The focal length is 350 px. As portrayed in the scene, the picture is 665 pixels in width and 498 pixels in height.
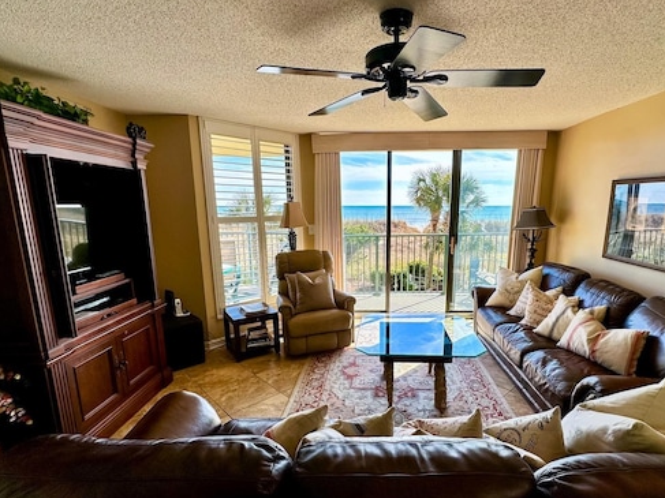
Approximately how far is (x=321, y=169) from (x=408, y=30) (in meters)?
2.74

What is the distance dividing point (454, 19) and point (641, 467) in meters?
1.89

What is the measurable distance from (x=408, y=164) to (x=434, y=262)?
4.57 feet

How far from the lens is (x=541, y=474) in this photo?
2.43 feet

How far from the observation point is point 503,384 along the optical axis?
2.70m

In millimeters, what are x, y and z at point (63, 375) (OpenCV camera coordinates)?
(-1528, 743, 2099)

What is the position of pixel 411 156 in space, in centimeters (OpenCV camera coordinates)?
(103, -116, 443)

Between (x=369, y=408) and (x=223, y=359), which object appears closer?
(x=369, y=408)

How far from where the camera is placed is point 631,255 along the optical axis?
9.10 ft

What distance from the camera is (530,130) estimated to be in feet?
13.3

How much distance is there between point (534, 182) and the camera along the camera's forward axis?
4224 mm

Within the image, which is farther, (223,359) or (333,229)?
(333,229)

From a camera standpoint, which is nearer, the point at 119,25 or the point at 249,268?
the point at 119,25

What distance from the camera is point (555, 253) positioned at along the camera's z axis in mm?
4102

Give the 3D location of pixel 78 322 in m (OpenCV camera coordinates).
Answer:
(-1.56, 0.47, 2.30)

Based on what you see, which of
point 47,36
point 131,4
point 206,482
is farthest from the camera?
point 47,36

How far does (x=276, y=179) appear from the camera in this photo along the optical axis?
4264 millimetres

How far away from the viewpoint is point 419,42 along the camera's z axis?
1.37 m

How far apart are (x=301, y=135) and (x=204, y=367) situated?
9.53 ft

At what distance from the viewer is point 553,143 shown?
13.7 ft

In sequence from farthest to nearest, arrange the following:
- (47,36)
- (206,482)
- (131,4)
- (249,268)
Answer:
(249,268)
(47,36)
(131,4)
(206,482)

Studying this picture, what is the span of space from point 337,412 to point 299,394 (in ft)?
1.34

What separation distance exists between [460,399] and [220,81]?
9.60 ft
